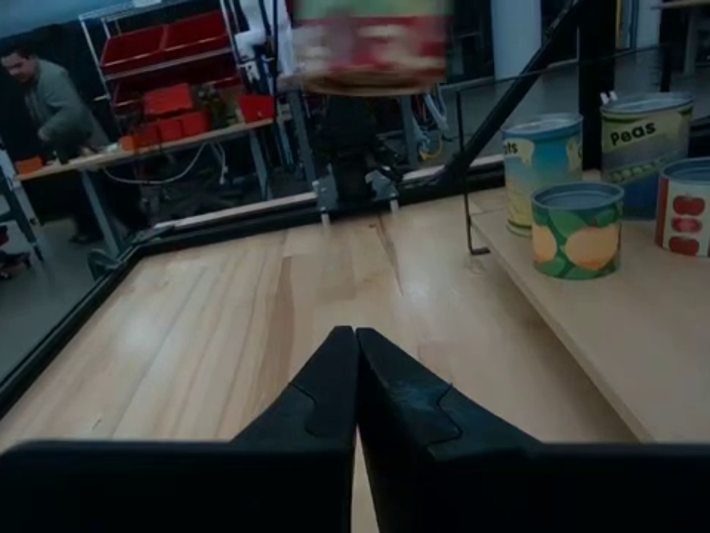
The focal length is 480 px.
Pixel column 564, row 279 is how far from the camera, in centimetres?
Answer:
38.8 cm
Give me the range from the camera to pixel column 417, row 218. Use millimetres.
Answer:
690 mm
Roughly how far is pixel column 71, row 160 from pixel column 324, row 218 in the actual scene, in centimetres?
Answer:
273.1 cm
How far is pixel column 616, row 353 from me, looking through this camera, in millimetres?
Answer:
299 mm
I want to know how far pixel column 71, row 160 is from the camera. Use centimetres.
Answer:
280.6 cm
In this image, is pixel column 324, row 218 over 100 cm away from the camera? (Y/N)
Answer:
N
